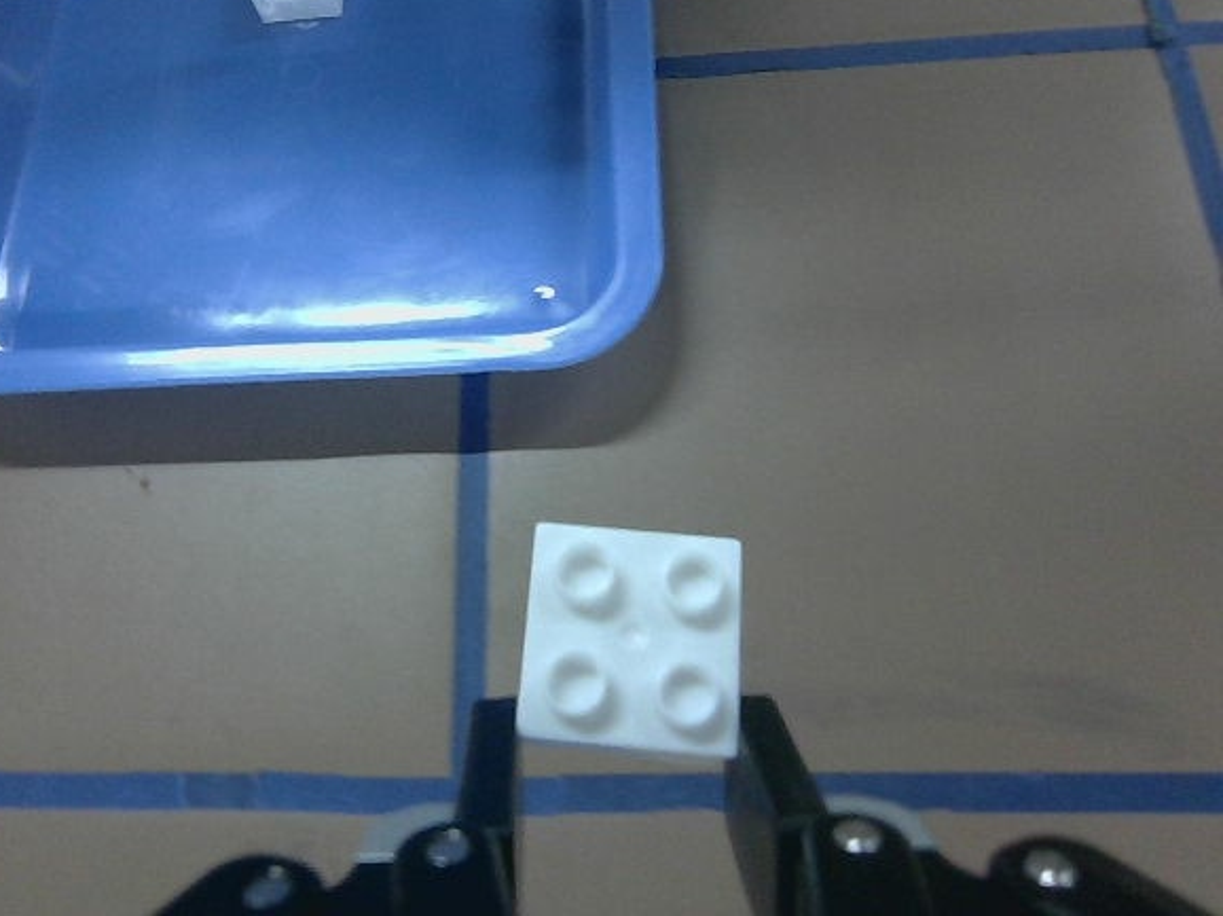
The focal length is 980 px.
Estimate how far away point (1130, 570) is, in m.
0.273
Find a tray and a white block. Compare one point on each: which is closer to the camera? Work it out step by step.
Tray: pixel (157, 187), depth ~ 36.3 cm
White block: pixel (633, 610), depth ~ 14.4 cm
Depths: 14.4 < 36.3
Answer: white block
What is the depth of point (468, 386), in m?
0.318
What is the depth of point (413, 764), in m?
0.278
